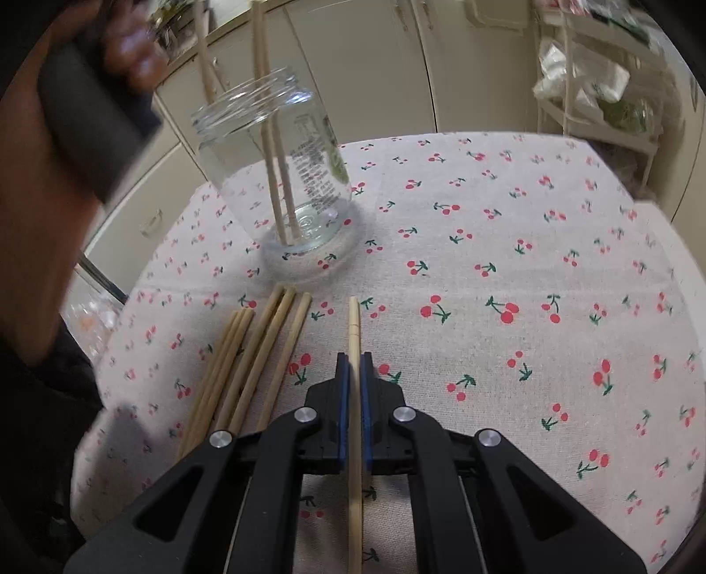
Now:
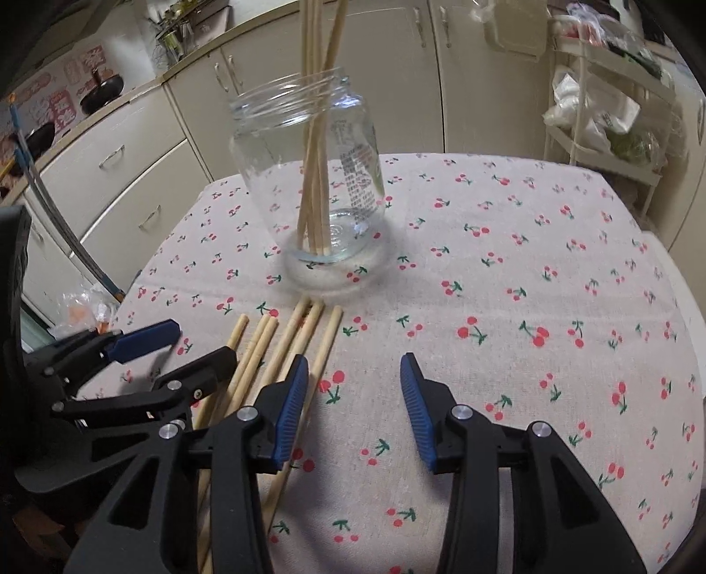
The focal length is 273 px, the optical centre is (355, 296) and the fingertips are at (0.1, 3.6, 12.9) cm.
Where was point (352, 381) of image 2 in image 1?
[317, 363]
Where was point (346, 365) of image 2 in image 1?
[313, 348]
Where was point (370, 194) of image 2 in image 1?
[328, 183]
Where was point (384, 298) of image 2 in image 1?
[350, 282]
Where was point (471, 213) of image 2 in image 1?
[442, 192]
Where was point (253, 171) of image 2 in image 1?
[224, 175]
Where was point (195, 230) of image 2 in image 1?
[186, 232]
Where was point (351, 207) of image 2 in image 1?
[310, 199]
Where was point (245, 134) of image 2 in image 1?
[207, 143]
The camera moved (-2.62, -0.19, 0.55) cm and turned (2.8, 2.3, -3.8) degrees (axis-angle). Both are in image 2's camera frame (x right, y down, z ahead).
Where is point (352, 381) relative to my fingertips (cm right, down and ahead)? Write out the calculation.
Match in image 1: (317, 363)
Lens distortion: small
Without the rotation = (317, 363) rotated by (-2.8, -2.3, 3.8) degrees = (300, 375)
Parallax in x = 300 - 352 = -52 px
Pixels from centre = 300 - 355 = -55 px
Depth = (focal length * move right - pixels from centre * move ahead) / parallax = (273 * (-2.62) - (-55) * 0.55) / (-52) = (-715.26 - (-30.25)) / (-52) = -685.01 / (-52) = 13.2 cm
Right of the camera ≈ -0.1 cm
Down from the camera ≈ 4.3 cm
From the fingertips = (right, down, depth) - fingertips = (-0.1, 4.3, 13.2) - (0.1, 3.6, 12.9) = (-0.2, 0.7, 0.3) cm
Would closing now pinch that exact spot? yes
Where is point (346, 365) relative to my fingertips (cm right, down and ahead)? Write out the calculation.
Match in image 1: (313, 348)
Lens distortion: small
Without the rotation = (313, 348) rotated by (-2.8, -2.3, 3.8) degrees = (297, 359)
Parallax in x = 297 - 346 = -49 px
Pixels from centre = 297 - 355 = -58 px
Depth = (focal length * move right - pixels from centre * move ahead) / parallax = (273 * (-2.62) - (-58) * 0.55) / (-49) = (-715.26 - (-31.9)) / (-49) = -683.36 / (-49) = 13.9 cm
Right of the camera = (x - centre x) * depth / focal length = (346 - 355) * 13.9 / 273 = -0.5 cm
Down from the camera = (y - centre y) * depth / focal length = (365 - 296) * 13.9 / 273 = 3.5 cm
From the fingertips = (right, down, depth) - fingertips = (-0.5, 3.5, 13.9) - (0.1, 3.6, 12.9) = (-0.6, -0.1, 1.0) cm
Would closing now pinch that exact spot? maybe
